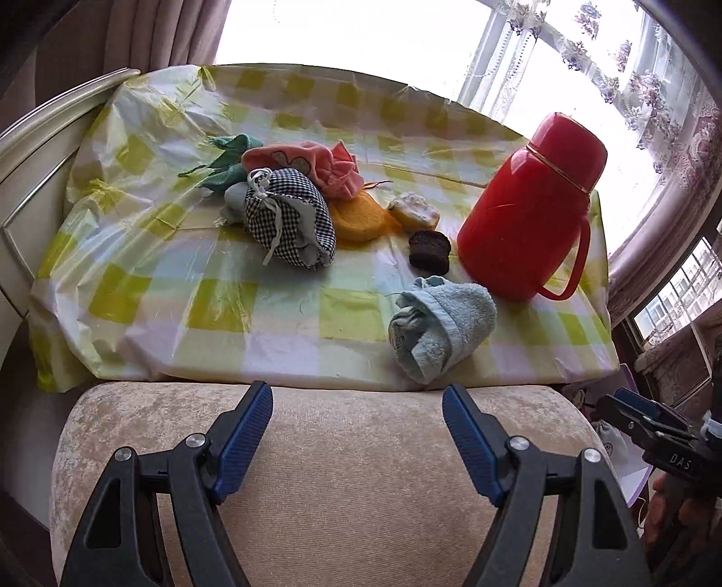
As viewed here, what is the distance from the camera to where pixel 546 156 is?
0.202 metres

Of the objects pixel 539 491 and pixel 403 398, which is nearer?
pixel 539 491

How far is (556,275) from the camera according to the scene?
1.291 ft

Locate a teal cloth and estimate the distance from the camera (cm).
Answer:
(225, 158), 32.1 cm

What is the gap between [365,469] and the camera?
0.407 feet

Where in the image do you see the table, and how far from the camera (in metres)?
(135, 289), 0.202 metres

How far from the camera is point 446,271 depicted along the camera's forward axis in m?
0.293

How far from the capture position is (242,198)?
265 millimetres

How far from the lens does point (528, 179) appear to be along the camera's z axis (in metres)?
0.222

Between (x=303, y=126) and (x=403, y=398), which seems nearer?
(x=403, y=398)

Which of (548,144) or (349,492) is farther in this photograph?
(548,144)

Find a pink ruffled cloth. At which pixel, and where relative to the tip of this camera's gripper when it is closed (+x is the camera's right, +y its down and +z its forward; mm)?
(315, 165), offset (-45, -198, 147)

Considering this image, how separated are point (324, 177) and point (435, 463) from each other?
0.966 ft

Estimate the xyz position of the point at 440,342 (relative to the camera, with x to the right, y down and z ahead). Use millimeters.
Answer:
(60, 21, 191)

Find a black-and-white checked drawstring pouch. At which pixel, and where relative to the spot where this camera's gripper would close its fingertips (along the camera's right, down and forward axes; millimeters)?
[288,217], offset (-59, -118, 99)

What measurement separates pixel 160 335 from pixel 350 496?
185 mm

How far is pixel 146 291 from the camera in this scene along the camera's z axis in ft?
0.673

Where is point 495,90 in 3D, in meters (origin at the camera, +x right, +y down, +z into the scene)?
(0.392, -0.620, 0.520)

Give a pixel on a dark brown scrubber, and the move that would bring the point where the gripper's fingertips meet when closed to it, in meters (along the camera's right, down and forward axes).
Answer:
[429, 252], offset (0.080, -0.099, 0.159)

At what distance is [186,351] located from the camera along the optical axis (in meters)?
0.184

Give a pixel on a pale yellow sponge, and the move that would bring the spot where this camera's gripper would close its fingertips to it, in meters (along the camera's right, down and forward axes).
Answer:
(413, 210), offset (0.072, -0.162, 0.199)

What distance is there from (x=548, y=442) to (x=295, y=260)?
258 millimetres

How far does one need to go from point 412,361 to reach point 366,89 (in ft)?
1.966
